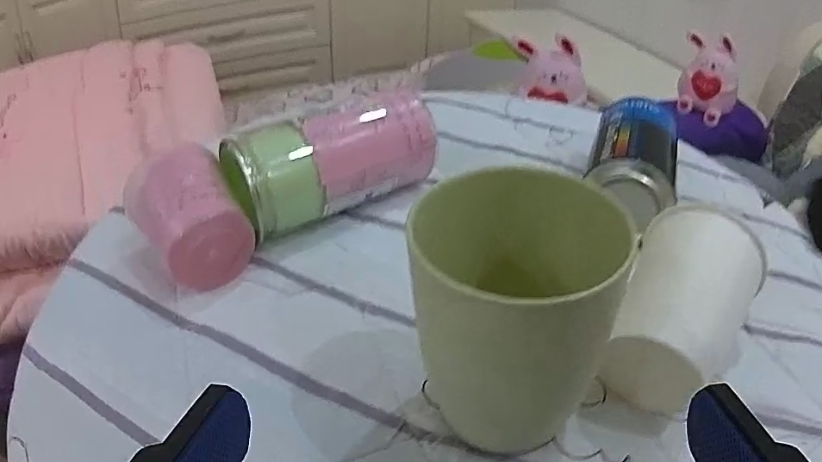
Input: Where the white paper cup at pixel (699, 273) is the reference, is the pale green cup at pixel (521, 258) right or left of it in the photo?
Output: left
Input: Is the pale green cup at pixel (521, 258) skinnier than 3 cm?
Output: no
